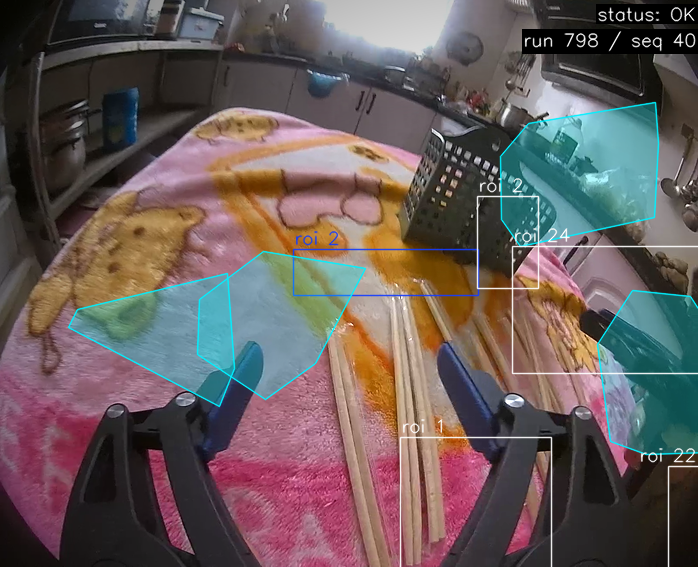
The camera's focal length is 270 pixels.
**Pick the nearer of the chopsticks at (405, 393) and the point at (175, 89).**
The chopsticks at (405, 393)

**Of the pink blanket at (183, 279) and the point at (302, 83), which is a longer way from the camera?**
The point at (302, 83)

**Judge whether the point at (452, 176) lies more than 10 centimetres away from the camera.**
Yes

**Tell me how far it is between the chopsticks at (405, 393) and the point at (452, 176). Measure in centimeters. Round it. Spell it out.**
Twenty-one centimetres

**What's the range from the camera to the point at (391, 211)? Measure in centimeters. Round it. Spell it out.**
Thirty-four centimetres

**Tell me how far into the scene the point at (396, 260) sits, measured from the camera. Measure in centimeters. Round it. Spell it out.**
Twenty-six centimetres

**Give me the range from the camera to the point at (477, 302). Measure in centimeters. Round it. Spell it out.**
Twenty-six centimetres

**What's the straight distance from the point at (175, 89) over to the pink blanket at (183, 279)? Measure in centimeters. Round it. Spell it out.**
One hundred fifty-eight centimetres

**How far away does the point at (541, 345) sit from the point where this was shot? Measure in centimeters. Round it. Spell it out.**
Twenty-four centimetres

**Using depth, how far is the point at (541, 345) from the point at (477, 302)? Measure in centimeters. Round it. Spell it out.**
Ten centimetres

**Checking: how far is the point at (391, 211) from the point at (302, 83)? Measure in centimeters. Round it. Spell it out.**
One hundred twenty-six centimetres

